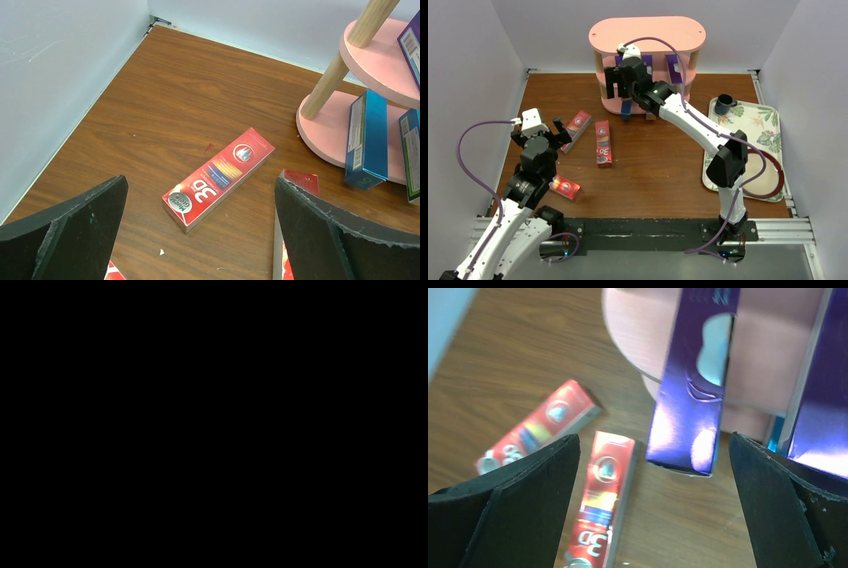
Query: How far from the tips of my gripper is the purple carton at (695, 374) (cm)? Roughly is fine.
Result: 5 centimeters.
